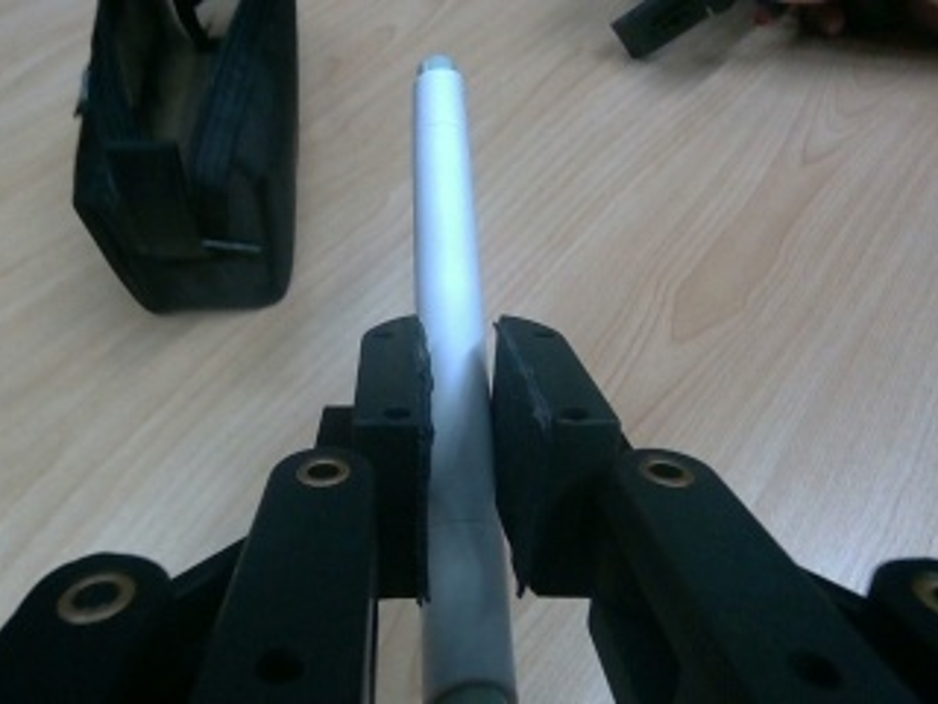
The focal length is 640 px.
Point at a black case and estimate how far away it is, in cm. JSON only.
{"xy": [150, 198], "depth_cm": 17.5}
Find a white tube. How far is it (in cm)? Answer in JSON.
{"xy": [470, 661], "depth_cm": 8.3}
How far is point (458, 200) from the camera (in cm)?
13.8
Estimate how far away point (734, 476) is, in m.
0.199
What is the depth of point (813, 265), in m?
0.249
